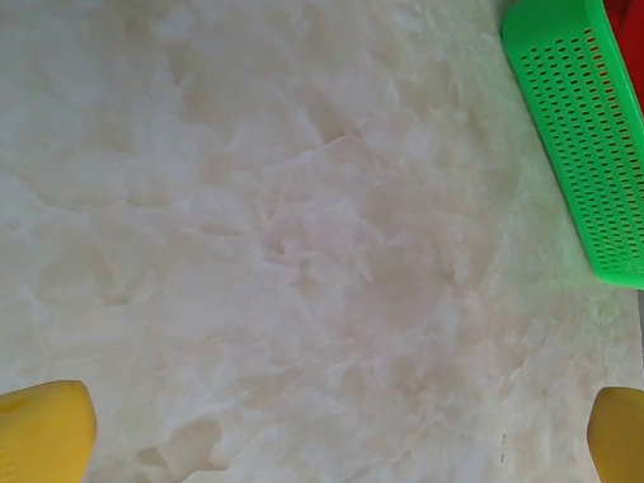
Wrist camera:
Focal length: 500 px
What depth does the camera see the green basket at pixel (587, 136) at in centimeters? Leave out the unit.
42.3
What is the depth value of the surface at (595, 90) in centimeters? Leave out the unit.
39.3
Which object has the greater depth, the surface at (483, 15) or the surface at (131, 88)?
surface at (483, 15)
How far away from the viewer does the surface at (154, 88) sit in centimeters? Leave out the unit.
23.7
What depth would a depth sensor at the camera report for the surface at (421, 98) in centimeters? Leave out the unit.
36.4
quick check: the surface at (65, 56) or the surface at (602, 437) closer to cam?
surface at (602, 437)
Not the pixel distance, the real one: how far is the green basket at pixel (587, 136) from the surface at (154, 88) in centimeters? Leave out the unit.
36.2
